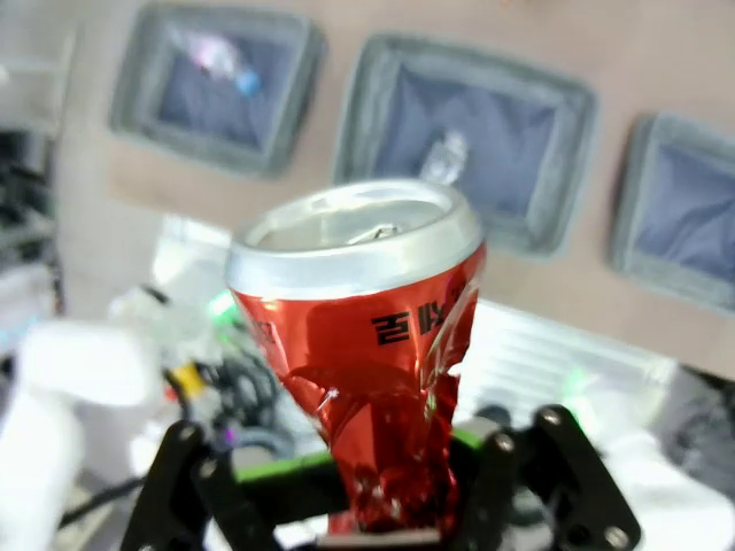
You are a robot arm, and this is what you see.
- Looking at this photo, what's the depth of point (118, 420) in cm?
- 210.3 cm from the camera.
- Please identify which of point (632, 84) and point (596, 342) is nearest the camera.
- Pretty sure it's point (632, 84).
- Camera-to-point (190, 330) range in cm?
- Close to 67.8 cm.
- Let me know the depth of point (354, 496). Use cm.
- About 10.0 cm from the camera.
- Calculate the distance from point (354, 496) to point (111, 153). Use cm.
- Roughly 73.2 cm in a straight line.
